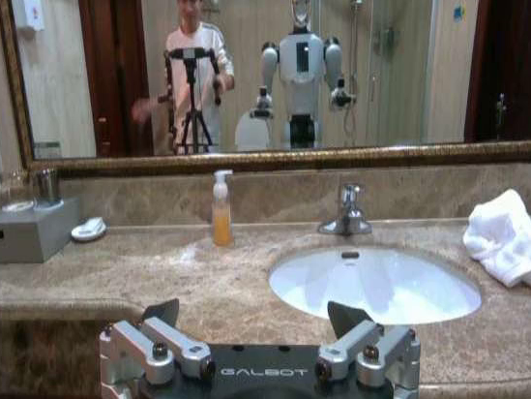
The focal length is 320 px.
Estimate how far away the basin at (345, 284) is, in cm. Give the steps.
Physical size: about 43.9 cm
Opposite edges: (268, 281), (478, 290)
Size in pixels = sqrt((478 - 268)^2 + (290 - 281)^2) = 210 px
Distance from the camera = focal length * physical size / size in pixels = 320 * 43.9 / 210 = 66.9 cm
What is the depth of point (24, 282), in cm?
73.0
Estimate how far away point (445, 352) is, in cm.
49.8
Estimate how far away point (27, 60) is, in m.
1.074
